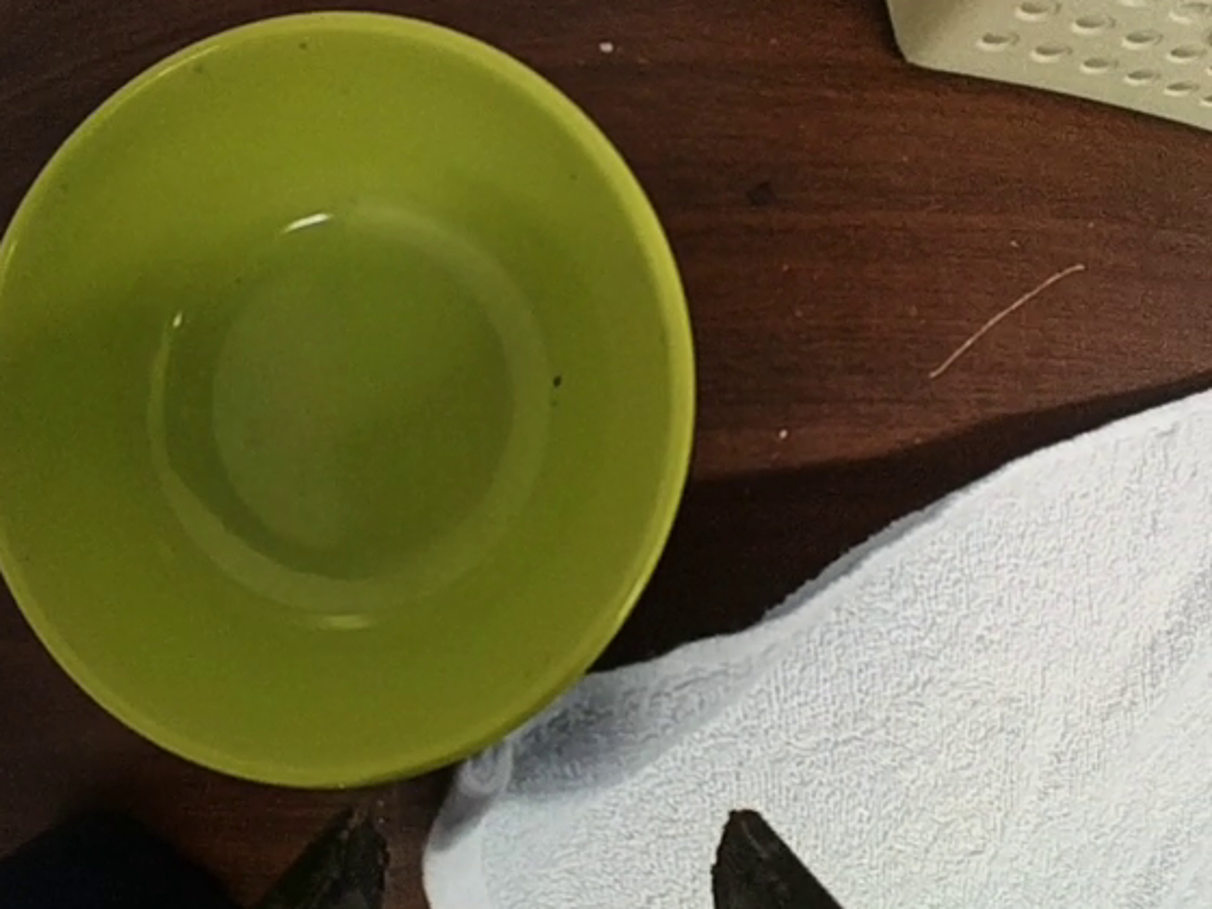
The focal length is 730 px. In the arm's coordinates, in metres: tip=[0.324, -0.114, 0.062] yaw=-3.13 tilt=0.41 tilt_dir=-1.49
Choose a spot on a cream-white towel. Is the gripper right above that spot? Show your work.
Cream-white towel: pixel (968, 721)
Spot straight below the gripper: (553, 725)
Gap right in the picture ≈ 0.096 m
Gap up in the picture ≈ -0.005 m
Picture right, in the arm's axes = (cos(yaw), sin(yaw)) = (cos(-3.13), sin(-3.13)) = (-1.000, -0.012)
Picture up, in the arm's axes = (-sin(yaw), cos(yaw)) = (0.012, -1.000)
Move = gap right · picture right + gap up · picture up = 0.096 · (-1.000, -0.012) + (-0.005) · (0.012, -1.000) = (-0.096, 0.004) m
Goal = tip + move = (0.324, -0.114) + (-0.096, 0.004) = (0.228, -0.110) m
Length of the move = √((-0.096)² + 0.004²) = 0.096 m
Lined up (within 0.02 m)? 0.096 ≥ 0.02, so no
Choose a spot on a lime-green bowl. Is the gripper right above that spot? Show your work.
Lime-green bowl: pixel (330, 414)
Spot straight below the gripper: (553, 725)
Gap right in the picture ≈ -0.042 m
Gap up in the picture ≈ 0.063 m
Picture right, in the arm's axes = (cos(yaw), sin(yaw)) = (cos(-3.13), sin(-3.13)) = (-1.000, -0.012)
Picture up, in the arm's axes = (-sin(yaw), cos(yaw)) = (0.012, -1.000)
Move = gap right · picture right + gap up · picture up = -0.042 · (-1.000, -0.012) + 0.063 · (0.012, -1.000) = (0.043, -0.062) m
Goal = tip + move = (0.324, -0.114) + (0.043, -0.062) = (0.367, -0.176) m
Length of the move = √(0.043² + (-0.062)²) = 0.075 m
Lined up (within 0.02 m)? 0.075 ≥ 0.02, so no
